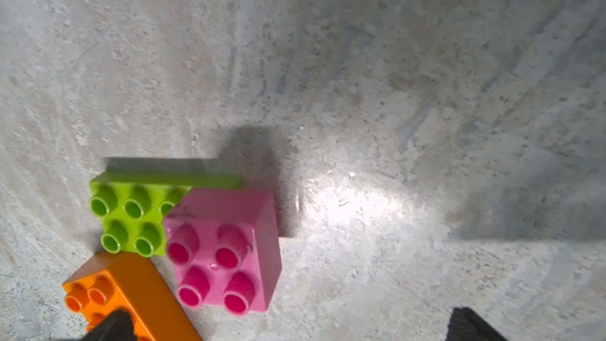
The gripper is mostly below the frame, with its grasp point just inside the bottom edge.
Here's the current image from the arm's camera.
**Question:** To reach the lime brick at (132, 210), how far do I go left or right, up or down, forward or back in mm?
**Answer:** left: 62, up: 5, forward: 43

